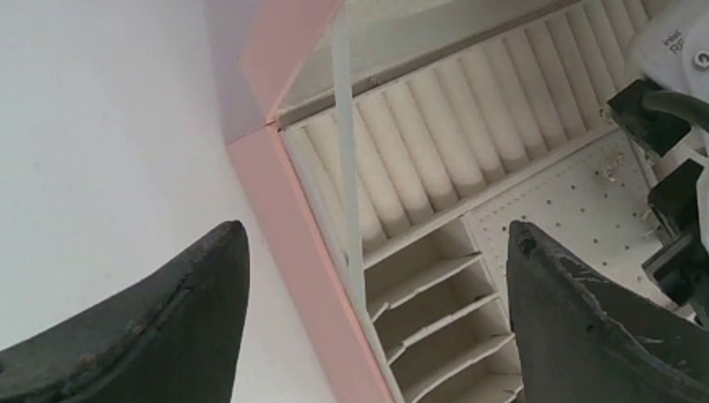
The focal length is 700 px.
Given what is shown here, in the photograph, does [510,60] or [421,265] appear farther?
[510,60]

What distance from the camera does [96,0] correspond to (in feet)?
1.052

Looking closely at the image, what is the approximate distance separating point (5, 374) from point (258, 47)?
0.189 meters

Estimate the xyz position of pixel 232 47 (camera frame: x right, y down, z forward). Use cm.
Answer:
(-6.0, -7.6, 34.4)

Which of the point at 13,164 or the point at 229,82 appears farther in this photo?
the point at 229,82

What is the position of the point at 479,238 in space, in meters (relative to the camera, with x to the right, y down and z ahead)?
(0.055, 0.016, 0.305)

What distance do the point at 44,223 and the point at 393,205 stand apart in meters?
0.153

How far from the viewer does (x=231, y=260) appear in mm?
130

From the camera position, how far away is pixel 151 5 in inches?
12.99

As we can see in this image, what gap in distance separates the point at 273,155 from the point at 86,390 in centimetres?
22.0

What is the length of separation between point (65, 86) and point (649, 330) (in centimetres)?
29.0

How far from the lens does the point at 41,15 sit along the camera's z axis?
311 millimetres

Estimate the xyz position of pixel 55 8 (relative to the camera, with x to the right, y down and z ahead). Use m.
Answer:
(-0.134, -0.087, 0.314)

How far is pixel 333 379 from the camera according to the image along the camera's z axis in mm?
351

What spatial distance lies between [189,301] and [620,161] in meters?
0.285

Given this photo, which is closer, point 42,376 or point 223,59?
point 42,376

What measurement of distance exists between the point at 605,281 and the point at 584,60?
262 millimetres

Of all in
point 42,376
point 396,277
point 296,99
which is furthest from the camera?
point 396,277

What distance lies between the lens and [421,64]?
0.980ft

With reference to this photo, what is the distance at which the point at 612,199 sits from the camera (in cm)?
33.9

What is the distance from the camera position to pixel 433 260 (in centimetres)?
30.8

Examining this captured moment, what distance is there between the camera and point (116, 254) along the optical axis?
322mm

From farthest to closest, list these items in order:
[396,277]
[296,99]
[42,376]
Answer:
[396,277], [296,99], [42,376]
